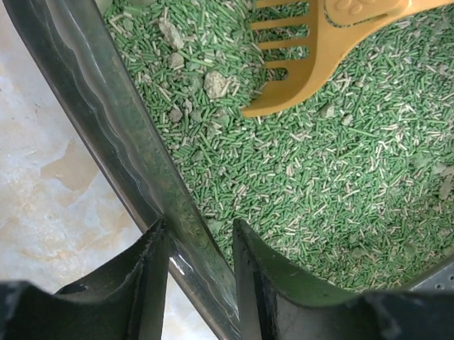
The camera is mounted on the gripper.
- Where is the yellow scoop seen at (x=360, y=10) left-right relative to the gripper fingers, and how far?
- About 0.063 metres right, I think.
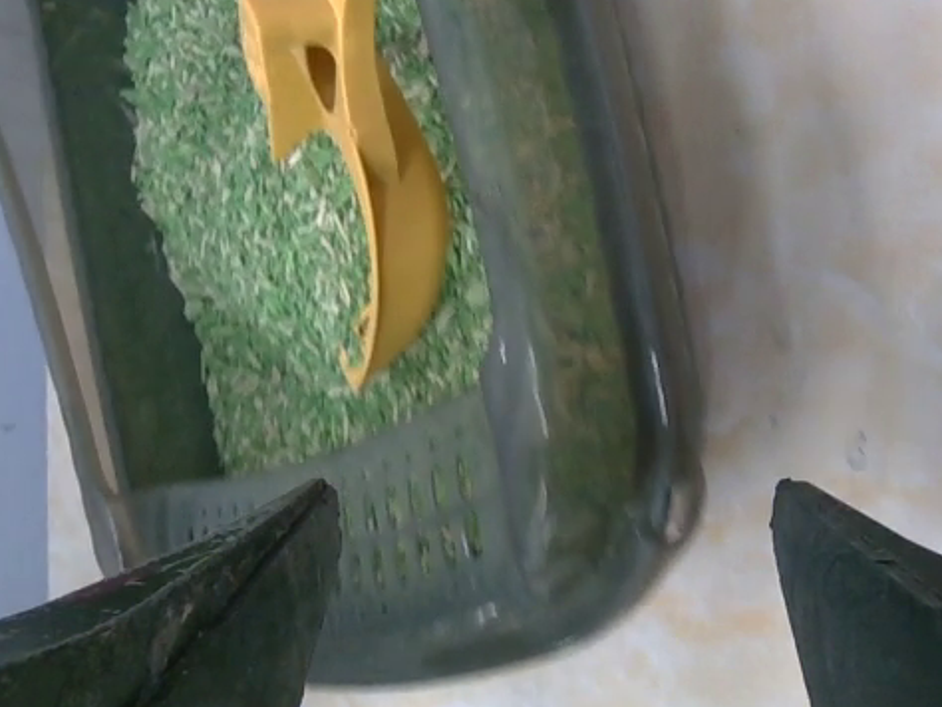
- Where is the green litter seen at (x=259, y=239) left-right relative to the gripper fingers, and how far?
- About 0.119 metres left, I think.
